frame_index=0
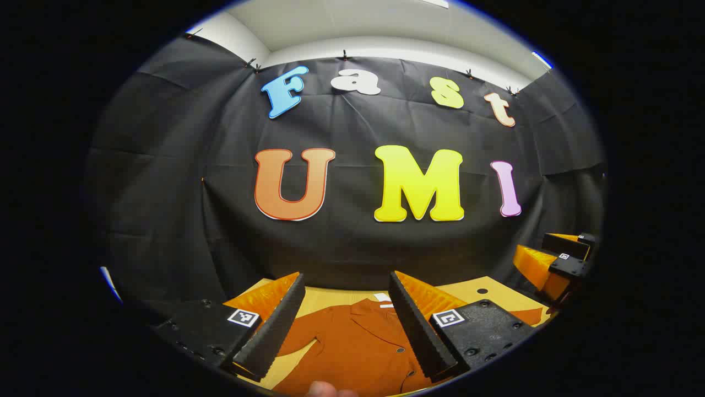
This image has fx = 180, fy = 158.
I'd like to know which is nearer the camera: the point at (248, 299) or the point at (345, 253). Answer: the point at (248, 299)
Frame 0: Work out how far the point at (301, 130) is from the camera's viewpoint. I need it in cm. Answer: 69.2 cm
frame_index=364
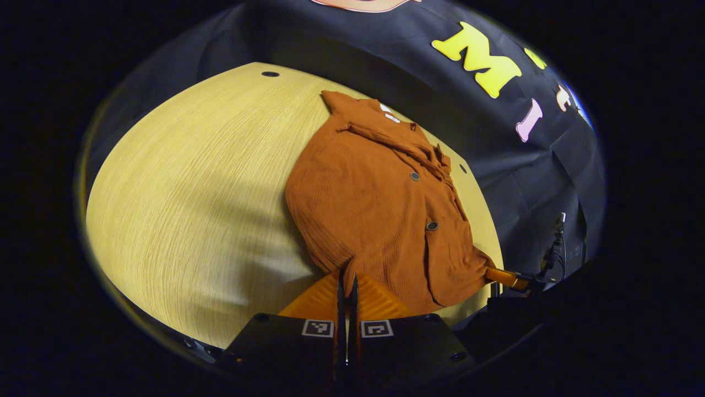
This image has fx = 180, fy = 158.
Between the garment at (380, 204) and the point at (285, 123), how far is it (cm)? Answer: 23.0 cm
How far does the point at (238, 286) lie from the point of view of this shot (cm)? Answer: 12.7 cm
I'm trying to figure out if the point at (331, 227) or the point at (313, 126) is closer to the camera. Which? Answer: the point at (331, 227)
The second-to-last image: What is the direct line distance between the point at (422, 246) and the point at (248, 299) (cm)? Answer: 65.3 cm
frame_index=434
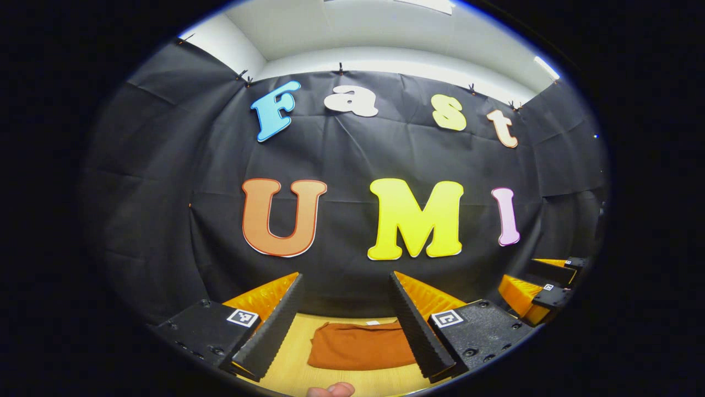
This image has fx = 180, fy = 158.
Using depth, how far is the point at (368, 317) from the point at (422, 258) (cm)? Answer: 37.6 cm
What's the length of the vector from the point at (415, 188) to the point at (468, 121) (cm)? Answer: 60.1 cm
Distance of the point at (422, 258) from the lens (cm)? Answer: 58.6 cm
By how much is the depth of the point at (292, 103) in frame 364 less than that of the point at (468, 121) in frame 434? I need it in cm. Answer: 40.1 cm
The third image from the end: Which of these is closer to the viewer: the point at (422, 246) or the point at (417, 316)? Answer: the point at (417, 316)
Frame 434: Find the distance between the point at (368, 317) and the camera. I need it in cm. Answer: 59.6 cm
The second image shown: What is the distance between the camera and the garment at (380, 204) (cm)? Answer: 26.7 cm
